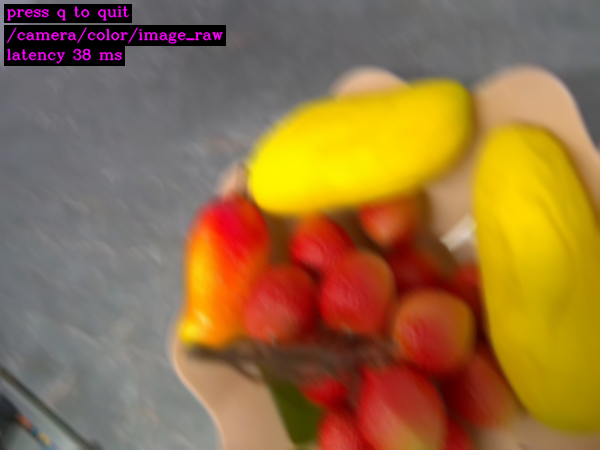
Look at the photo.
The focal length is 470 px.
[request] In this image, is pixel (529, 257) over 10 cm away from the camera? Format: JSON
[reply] {"value": true}
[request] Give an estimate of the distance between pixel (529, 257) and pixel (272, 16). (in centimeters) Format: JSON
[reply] {"value_cm": 32.2}
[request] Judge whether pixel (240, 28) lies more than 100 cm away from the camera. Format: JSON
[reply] {"value": false}
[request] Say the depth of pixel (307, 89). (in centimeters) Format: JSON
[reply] {"value_cm": 37.2}
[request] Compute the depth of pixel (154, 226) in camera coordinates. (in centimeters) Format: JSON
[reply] {"value_cm": 40.6}
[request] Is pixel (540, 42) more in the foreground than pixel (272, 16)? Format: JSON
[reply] {"value": true}
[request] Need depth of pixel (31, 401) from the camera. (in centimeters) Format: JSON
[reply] {"value_cm": 41.7}
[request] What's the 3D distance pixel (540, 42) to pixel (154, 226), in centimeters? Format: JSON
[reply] {"value_cm": 32.1}
